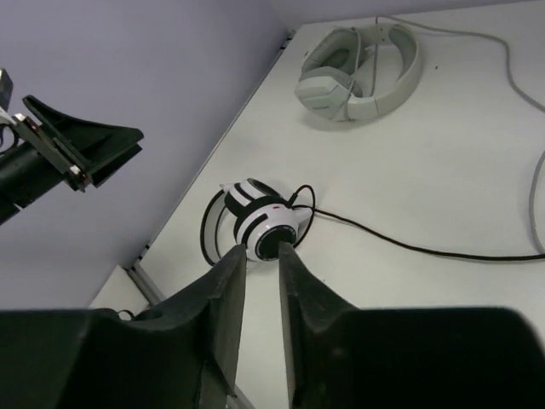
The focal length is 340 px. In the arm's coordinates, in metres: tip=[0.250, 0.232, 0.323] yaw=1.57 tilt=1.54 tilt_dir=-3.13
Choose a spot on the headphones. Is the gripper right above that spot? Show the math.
Headphones: pixel (260, 217)
Going straight down, the gripper lands at: (429, 372)
Gap right in the picture ≈ -0.146 m
Gap up in the picture ≈ 0.198 m
Picture right, in the arm's axes = (cos(yaw), sin(yaw)) = (cos(1.57), sin(1.57)) = (0.001, 1.000)
Picture up, in the arm's axes = (-sin(yaw), cos(yaw)) = (-1.000, 0.001)
Move = gap right × picture right + gap up × picture up = -0.146 × (0.001, 1.000) + 0.198 × (-1.000, 0.001) = (-0.198, -0.146) m
Target = tip + move = (0.250, 0.232) + (-0.198, -0.146) = (0.052, 0.086) m
Length of the move = √((-0.198)² + (-0.146)²) = 0.246 m
Lined up (within 0.02 m)? 0.246 ≥ 0.02, so no
